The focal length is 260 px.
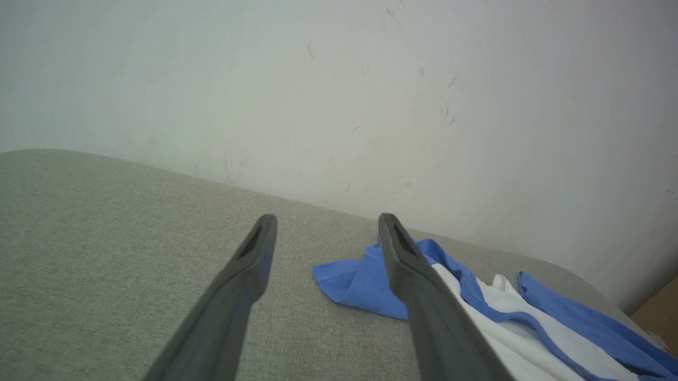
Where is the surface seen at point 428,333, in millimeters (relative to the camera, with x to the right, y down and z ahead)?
(22, 36, 63)

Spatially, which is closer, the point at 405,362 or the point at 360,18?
the point at 405,362

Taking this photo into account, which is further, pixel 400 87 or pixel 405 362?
pixel 400 87

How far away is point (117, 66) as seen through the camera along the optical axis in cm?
45.9

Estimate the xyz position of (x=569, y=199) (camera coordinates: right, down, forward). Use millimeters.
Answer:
(565, 36, 614)

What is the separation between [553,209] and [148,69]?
92.4 centimetres

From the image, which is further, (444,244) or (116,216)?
(444,244)

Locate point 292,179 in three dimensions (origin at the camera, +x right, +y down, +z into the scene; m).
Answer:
(-0.094, -0.011, 0.570)

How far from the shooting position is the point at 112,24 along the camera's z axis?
1.409ft

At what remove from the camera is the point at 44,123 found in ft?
1.637

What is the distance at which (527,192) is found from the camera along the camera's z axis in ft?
1.975

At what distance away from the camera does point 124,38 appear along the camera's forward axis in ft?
1.442

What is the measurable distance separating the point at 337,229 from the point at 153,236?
223 mm

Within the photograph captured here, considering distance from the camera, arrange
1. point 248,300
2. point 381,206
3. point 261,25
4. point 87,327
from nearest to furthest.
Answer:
point 248,300, point 87,327, point 261,25, point 381,206

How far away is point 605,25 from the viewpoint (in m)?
0.450

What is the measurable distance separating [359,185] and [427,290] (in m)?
0.511

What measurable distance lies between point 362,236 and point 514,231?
1.604 feet

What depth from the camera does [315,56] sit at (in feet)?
1.524

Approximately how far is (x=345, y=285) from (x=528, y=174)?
1.780 ft

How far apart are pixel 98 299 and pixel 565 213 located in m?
0.870

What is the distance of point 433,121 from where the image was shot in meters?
0.521

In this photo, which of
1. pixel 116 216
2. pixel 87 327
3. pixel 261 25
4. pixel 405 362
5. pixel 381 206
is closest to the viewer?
pixel 87 327

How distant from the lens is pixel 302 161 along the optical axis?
55.2 cm
